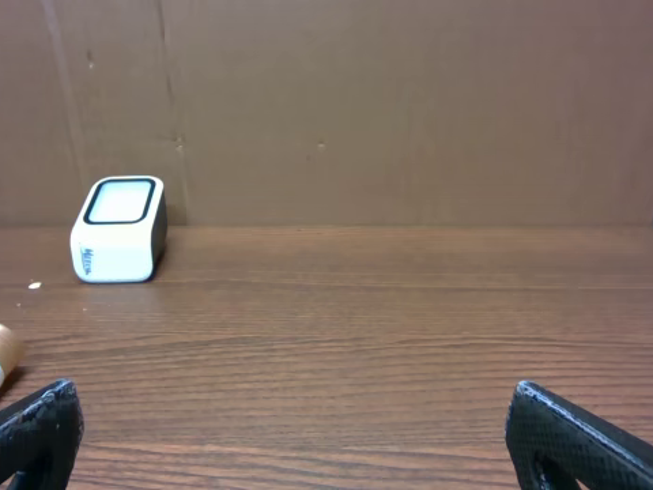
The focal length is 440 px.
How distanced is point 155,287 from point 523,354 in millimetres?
372

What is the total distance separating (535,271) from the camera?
532 millimetres

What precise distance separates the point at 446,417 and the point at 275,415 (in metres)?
0.12

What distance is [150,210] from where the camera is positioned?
0.50 metres

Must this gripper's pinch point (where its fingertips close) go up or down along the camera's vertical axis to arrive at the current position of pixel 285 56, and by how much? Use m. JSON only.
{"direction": "up", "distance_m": 0.271}

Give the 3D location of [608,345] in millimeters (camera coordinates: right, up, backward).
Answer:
(250, -89, -411)

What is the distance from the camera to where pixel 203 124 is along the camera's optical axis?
0.58 metres

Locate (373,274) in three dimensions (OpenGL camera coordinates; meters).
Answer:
(0.053, -0.034, -0.519)

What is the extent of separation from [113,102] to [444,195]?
1.541ft

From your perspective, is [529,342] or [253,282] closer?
[529,342]

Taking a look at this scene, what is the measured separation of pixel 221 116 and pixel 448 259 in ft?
1.14

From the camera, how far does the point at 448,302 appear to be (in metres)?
0.47

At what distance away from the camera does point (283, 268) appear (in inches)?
20.63

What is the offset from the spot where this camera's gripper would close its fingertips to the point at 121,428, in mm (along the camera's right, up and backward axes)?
(-139, -97, -211)

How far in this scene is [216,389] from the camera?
342 millimetres

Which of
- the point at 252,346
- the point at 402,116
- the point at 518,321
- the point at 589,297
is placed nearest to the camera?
the point at 252,346

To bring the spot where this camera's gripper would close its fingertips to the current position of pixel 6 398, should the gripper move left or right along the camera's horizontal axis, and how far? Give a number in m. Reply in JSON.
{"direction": "left", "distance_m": 0.243}

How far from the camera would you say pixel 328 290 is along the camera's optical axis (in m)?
0.48

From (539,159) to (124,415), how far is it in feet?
1.93

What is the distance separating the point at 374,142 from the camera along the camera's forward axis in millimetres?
602

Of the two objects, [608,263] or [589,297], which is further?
[608,263]

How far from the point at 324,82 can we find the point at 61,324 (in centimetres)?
41.3

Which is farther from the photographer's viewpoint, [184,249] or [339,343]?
[184,249]

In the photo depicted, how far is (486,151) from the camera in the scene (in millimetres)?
613

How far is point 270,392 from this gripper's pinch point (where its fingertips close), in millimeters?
264

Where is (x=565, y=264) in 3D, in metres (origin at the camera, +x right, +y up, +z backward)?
(0.286, -0.024, -0.552)

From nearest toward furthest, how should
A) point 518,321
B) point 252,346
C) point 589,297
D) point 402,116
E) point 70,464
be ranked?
1. point 70,464
2. point 252,346
3. point 518,321
4. point 589,297
5. point 402,116
